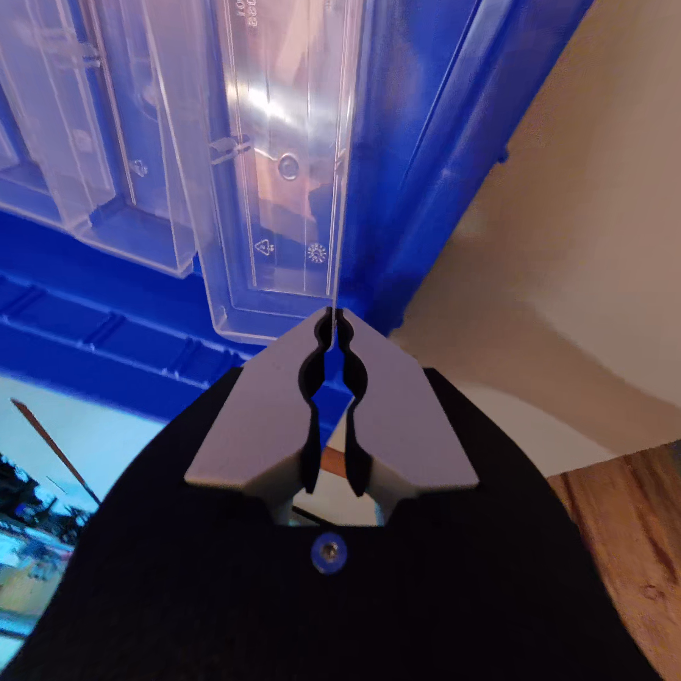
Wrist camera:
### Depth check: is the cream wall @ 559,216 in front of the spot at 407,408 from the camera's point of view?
No

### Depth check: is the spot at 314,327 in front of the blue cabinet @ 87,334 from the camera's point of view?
Yes

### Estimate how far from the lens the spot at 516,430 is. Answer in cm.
27.2 centimetres

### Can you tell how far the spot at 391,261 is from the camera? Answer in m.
0.124 metres

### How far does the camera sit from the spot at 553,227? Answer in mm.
150 millimetres

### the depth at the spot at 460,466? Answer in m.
0.069 metres

